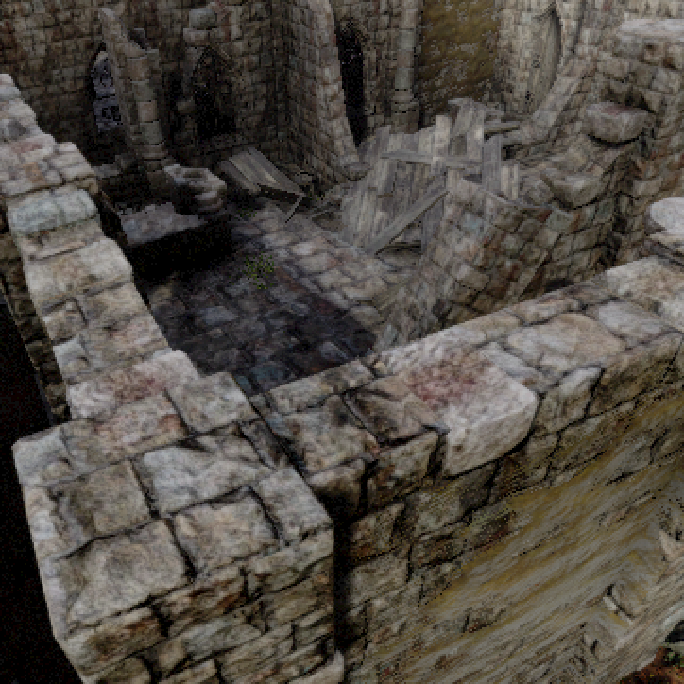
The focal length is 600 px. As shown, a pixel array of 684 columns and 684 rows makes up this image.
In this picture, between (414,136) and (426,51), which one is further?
(426,51)

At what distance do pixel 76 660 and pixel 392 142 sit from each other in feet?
65.6

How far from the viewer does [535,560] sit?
4886 millimetres

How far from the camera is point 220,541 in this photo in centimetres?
264

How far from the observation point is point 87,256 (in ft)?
15.6

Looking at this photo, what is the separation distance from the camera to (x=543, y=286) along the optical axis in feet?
38.7

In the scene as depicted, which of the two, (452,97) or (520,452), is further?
(452,97)

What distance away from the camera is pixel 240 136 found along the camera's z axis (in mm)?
22410

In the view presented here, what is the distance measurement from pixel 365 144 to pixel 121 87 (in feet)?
26.3

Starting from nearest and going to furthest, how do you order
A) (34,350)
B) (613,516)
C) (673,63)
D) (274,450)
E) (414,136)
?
(274,450) < (613,516) < (34,350) < (673,63) < (414,136)

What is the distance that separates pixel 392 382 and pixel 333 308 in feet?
38.3

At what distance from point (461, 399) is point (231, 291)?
42.8 feet

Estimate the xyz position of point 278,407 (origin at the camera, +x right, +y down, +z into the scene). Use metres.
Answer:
(-0.38, 0.38, 3.44)

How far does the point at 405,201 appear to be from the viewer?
18.6 metres

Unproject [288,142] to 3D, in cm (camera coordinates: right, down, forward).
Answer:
(-213, -727, 2309)

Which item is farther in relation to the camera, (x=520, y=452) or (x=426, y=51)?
(x=426, y=51)

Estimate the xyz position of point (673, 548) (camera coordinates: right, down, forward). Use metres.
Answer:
(2.92, 1.87, 5.62)

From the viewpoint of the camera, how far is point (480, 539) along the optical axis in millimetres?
4279

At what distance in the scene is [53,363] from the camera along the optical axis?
6.98 m

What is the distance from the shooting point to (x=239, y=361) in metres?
13.5

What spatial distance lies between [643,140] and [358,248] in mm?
8276

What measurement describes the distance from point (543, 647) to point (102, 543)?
566 centimetres

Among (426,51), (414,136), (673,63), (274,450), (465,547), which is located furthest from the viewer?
(426,51)
